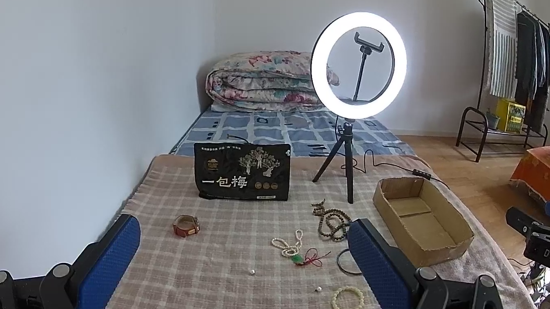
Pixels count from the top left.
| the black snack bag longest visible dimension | 9 inches |
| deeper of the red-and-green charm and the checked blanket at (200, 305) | the red-and-green charm |
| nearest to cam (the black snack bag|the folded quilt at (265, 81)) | the black snack bag |
